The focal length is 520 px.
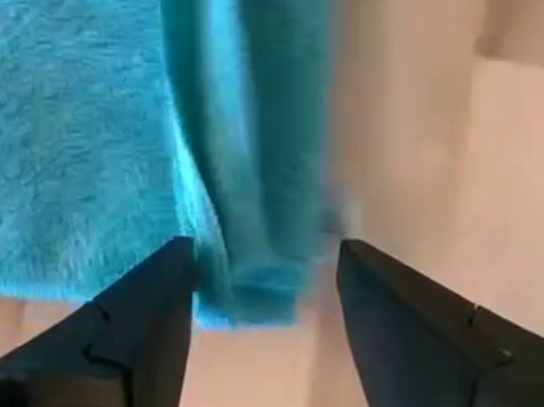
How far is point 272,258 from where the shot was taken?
14.5 cm

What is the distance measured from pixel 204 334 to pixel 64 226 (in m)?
0.050

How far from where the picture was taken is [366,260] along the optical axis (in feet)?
0.313

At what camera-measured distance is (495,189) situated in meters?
0.168

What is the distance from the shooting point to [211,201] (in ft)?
0.452

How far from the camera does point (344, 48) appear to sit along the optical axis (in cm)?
15.7

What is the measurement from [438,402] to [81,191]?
0.328 feet

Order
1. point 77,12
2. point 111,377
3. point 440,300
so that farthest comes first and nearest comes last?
point 77,12 → point 440,300 → point 111,377

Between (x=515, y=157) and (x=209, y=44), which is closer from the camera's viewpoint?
(x=209, y=44)

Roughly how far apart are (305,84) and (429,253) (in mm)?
64

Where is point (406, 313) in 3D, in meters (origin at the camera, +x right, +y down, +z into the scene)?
(0.019, 0.016, 0.078)

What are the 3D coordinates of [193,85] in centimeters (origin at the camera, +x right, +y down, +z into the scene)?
(-2.1, -3.2, 13.8)

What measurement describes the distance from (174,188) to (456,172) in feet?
0.287

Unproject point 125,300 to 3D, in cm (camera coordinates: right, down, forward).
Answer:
(-2.1, 1.4, 7.5)

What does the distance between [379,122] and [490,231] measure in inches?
1.93

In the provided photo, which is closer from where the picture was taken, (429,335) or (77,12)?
(429,335)

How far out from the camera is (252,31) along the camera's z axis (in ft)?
0.472

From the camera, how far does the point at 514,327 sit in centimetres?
7.3

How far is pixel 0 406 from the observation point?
0.034 meters

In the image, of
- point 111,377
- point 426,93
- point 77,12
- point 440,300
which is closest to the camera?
point 111,377

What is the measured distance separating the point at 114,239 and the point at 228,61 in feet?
0.187

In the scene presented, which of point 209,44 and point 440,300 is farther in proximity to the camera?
point 209,44

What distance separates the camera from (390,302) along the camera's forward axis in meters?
0.083
